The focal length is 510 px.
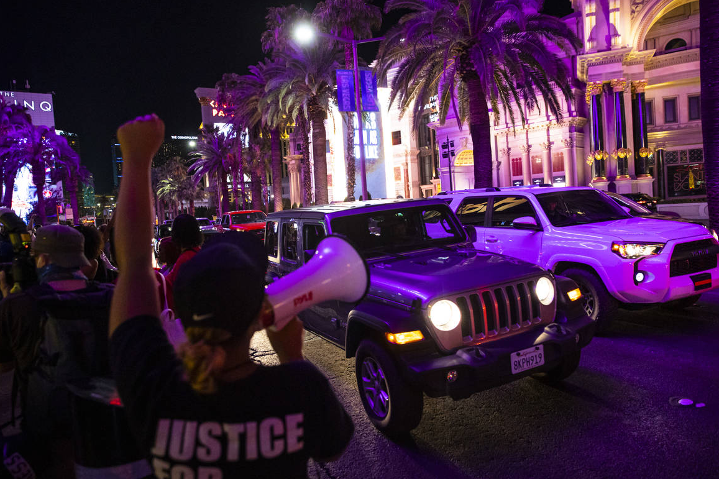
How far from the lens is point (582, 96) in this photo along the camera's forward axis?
1505 inches

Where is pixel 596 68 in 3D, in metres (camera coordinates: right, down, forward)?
(16.08, -11.61, 34.42)

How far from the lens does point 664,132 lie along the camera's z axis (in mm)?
36898

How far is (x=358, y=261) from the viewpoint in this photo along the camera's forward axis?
1.80 metres

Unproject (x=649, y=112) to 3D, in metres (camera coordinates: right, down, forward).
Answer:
(21.79, -9.54, 38.07)

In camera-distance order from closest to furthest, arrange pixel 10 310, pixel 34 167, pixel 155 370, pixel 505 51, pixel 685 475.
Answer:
pixel 155 370 → pixel 10 310 → pixel 685 475 → pixel 505 51 → pixel 34 167

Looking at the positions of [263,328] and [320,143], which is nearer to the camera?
[263,328]

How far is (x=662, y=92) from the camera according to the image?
37.3m

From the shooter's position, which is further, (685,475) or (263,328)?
(685,475)

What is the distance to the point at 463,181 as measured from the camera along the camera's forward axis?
41622 millimetres

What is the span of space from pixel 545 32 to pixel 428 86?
166 inches

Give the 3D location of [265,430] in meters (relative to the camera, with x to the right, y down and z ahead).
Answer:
(-0.24, 0.48, 1.28)

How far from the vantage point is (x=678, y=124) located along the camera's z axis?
36.5 meters

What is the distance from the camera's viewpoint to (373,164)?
51.0m

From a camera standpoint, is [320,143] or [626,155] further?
[626,155]

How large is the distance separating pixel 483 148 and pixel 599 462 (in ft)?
45.8

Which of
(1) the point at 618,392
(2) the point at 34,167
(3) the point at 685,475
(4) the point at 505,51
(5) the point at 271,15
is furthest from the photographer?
(2) the point at 34,167

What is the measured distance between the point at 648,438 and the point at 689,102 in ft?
134

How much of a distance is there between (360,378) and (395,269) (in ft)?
3.38

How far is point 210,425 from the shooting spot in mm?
1264

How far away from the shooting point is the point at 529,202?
7.28 metres

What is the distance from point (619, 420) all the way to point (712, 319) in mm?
3736

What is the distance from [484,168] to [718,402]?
13.0 metres
